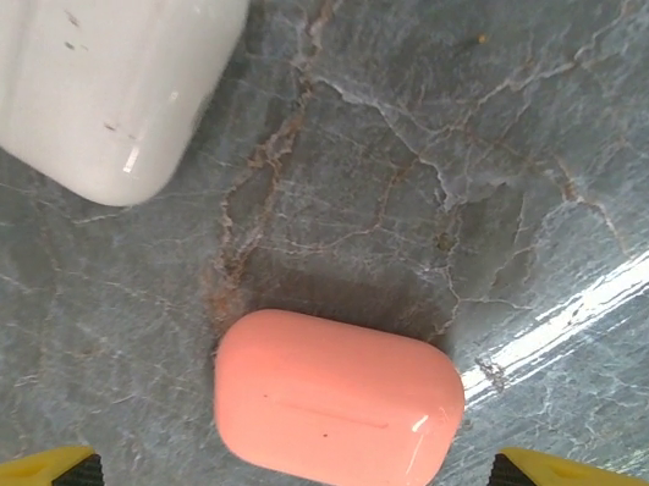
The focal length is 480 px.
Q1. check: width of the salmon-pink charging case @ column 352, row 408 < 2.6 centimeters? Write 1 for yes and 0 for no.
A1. 0

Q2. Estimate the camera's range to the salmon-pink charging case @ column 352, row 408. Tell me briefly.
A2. Roughly 10.6 centimeters from the viewpoint.

